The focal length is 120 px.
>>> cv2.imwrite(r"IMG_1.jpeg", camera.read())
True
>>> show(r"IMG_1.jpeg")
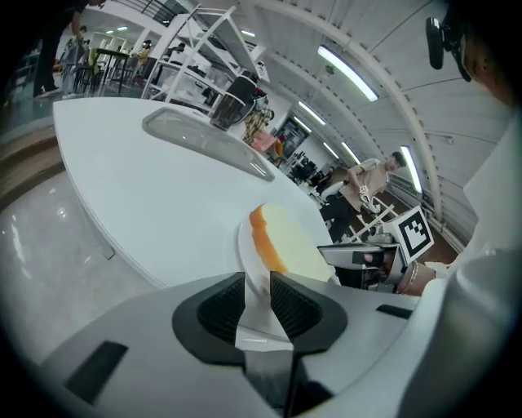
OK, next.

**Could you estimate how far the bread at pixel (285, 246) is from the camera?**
0.135 metres

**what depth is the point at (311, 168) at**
4.621 metres

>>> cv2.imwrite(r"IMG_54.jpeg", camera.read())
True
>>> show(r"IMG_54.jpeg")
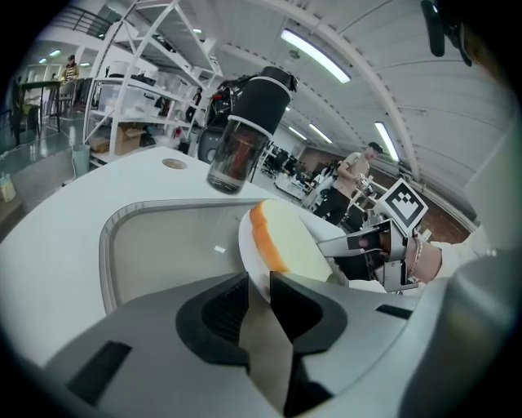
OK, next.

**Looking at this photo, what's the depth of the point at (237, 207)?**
0.234 metres

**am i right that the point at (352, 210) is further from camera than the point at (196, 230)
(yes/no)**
yes

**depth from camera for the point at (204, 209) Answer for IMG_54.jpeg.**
0.180 metres

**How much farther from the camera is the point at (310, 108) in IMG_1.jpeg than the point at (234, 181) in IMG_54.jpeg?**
3.391 metres

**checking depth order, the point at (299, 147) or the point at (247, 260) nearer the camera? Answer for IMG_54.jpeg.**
the point at (247, 260)

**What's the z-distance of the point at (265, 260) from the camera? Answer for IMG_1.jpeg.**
0.127 metres

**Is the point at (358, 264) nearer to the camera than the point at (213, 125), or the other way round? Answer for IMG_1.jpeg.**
the point at (358, 264)

